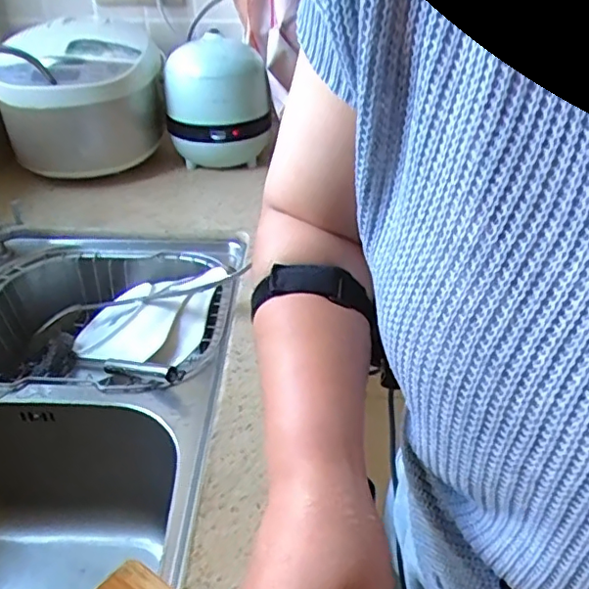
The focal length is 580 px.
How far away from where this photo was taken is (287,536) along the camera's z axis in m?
0.27

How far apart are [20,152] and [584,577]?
1.01 meters

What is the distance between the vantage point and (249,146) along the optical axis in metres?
1.03

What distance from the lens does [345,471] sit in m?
0.28

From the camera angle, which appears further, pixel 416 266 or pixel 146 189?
pixel 146 189

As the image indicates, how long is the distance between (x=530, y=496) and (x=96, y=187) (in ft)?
2.94

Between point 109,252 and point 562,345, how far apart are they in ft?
2.44

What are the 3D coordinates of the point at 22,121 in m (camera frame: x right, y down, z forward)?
(-0.434, -0.275, 0.928)

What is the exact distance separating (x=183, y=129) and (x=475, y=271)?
0.83 metres

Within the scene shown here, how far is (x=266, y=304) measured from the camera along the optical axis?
36.8cm

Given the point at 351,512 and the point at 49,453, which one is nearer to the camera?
the point at 351,512

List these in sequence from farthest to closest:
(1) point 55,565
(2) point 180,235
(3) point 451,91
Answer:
(2) point 180,235
(1) point 55,565
(3) point 451,91

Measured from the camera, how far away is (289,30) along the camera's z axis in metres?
1.00

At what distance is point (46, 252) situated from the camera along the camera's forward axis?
842 millimetres

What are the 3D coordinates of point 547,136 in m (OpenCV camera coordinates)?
(0.091, -0.057, 0.210)

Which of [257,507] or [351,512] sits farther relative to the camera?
[257,507]

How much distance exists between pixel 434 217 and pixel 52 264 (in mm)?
729

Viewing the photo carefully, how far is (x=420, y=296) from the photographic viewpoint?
24.8 centimetres

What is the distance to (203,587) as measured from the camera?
410 mm

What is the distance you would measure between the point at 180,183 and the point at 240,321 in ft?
1.38

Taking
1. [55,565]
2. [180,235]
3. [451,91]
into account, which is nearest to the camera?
[451,91]

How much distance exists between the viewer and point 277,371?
1.098ft

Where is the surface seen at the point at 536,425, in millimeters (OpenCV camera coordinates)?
(90, 49, 217)
